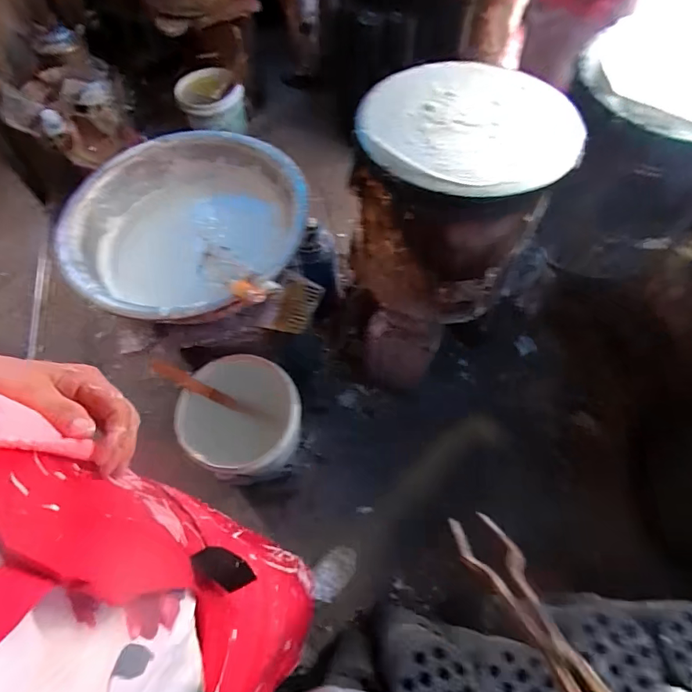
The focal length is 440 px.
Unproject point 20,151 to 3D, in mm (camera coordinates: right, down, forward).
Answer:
(-1293, -771, 1685)

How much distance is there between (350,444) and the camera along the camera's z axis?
138.8 centimetres

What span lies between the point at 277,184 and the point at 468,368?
90.7 cm

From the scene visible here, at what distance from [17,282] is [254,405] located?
144.3 cm

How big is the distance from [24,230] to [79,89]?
0.674m

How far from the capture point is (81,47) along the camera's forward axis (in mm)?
1530

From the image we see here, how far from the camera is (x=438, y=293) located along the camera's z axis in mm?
900

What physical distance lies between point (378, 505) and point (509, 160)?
991 millimetres

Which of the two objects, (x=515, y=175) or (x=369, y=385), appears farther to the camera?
(x=369, y=385)

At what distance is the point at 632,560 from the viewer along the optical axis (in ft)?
3.585

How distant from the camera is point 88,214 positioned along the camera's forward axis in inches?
36.37

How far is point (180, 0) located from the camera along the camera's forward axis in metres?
1.531

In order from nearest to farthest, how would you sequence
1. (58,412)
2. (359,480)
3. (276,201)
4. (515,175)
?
(58,412)
(515,175)
(276,201)
(359,480)

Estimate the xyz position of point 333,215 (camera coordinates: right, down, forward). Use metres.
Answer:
(-0.053, -0.555, 1.838)

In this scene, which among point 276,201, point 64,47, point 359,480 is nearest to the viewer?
point 276,201

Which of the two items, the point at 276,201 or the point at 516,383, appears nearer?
the point at 276,201

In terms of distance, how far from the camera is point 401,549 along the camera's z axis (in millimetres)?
1255

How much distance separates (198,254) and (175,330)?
0.586 ft

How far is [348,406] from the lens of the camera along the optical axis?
4.726ft

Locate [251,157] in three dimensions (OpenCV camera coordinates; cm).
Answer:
(-21.9, -43.7, 99.8)

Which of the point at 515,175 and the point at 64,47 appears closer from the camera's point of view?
the point at 515,175

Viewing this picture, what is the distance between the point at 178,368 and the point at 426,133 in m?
0.706

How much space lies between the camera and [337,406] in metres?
1.439
